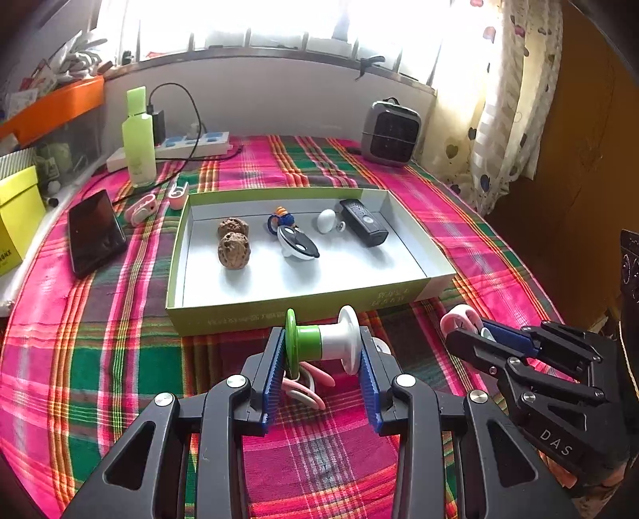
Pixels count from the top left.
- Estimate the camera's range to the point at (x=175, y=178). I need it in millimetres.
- About 310 mm
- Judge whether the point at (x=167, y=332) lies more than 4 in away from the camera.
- Yep
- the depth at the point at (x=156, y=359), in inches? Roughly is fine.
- About 6 in
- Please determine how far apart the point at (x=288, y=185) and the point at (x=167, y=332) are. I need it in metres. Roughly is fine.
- About 0.25 m
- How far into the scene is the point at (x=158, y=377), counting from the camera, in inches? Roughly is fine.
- About 5 in
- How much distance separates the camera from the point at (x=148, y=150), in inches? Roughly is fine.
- About 10 in
